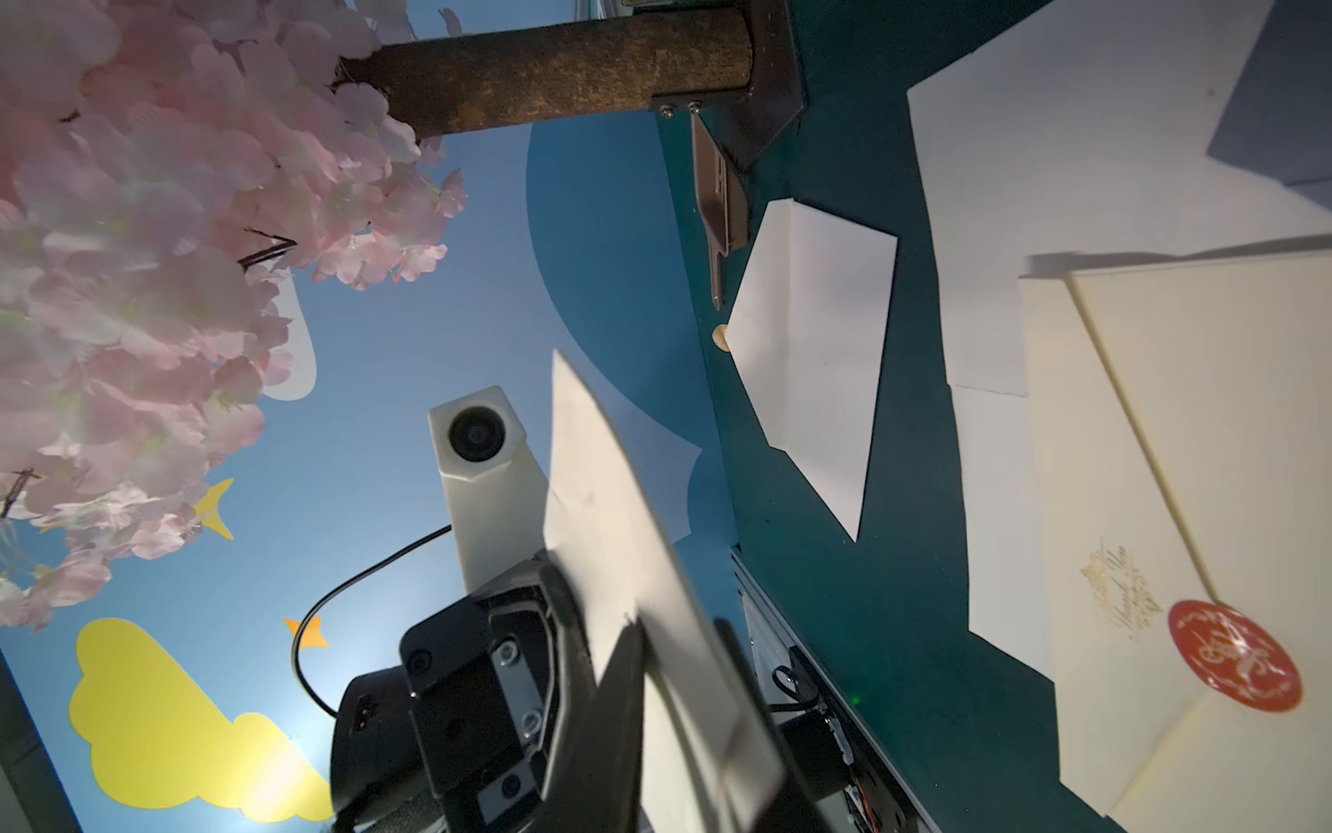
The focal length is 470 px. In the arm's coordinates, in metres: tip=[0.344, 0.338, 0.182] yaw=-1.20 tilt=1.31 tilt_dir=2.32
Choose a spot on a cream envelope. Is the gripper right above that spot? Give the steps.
Cream envelope: at (1176, 357)
Where the gripper would land: (1273, 454)
Error right in the picture ≈ -0.031 m
Error up in the picture ≈ 0.007 m
Picture right, in the arm's axes = (cos(yaw), sin(yaw)) = (cos(-1.20), sin(-1.20)) = (0.362, -0.932)
Picture up, in the arm's axes = (-sin(yaw), cos(yaw)) = (0.932, 0.362)
Move = error right * picture right + error up * picture up = -0.031 * (0.362, -0.932) + 0.007 * (0.932, 0.362) = (-0.005, 0.031) m
Goal = tip + move = (0.344, 0.338) + (-0.005, 0.031) = (0.339, 0.369) m
Distance to move = sqrt((-0.005)^2 + 0.031^2) = 0.031 m
Lined up (within 0.02 m)? 0.031 >= 0.02, so no
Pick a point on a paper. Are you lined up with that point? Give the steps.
Paper: at (807, 325)
Where the gripper would land: (1273, 454)
Error right in the picture ≈ -0.205 m
Error up in the picture ≈ -0.122 m (as if seen from straight overhead; perspective puts the point's pixel above the landing spot)
Picture right, in the arm's axes = (cos(yaw), sin(yaw)) = (cos(-1.20), sin(-1.20)) = (0.362, -0.932)
Picture up, in the arm's axes = (-sin(yaw), cos(yaw)) = (0.932, 0.362)
Move = error right * picture right + error up * picture up = -0.205 * (0.362, -0.932) + (-0.122) * (0.932, 0.362) = (-0.188, 0.147) m
Goal = tip + move = (0.344, 0.338) + (-0.188, 0.147) = (0.156, 0.485) m
Distance to move = sqrt((-0.188)^2 + 0.147^2) = 0.239 m
Lined up (within 0.02 m)? 0.239 >= 0.02, so no
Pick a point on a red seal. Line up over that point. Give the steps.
Red seal: at (1223, 646)
Where the gripper would land: (1273, 454)
Error right in the picture ≈ 0.031 m (as if seen from straight overhead; perspective puts the point's pixel left of the landing spot)
Error up in the picture ≈ -0.055 m
Picture right, in the arm's axes = (cos(yaw), sin(yaw)) = (cos(-1.20), sin(-1.20)) = (0.362, -0.932)
Picture up, in the arm's axes = (-sin(yaw), cos(yaw)) = (0.932, 0.362)
Move = error right * picture right + error up * picture up = 0.031 * (0.362, -0.932) + (-0.055) * (0.932, 0.362) = (-0.040, -0.049) m
Goal = tip + move = (0.344, 0.338) + (-0.040, -0.049) = (0.304, 0.289) m
Distance to move = sqrt((-0.040)^2 + (-0.049)^2) = 0.063 m
Lined up to begin with (within 0.02 m)? 0.063 >= 0.02, so no
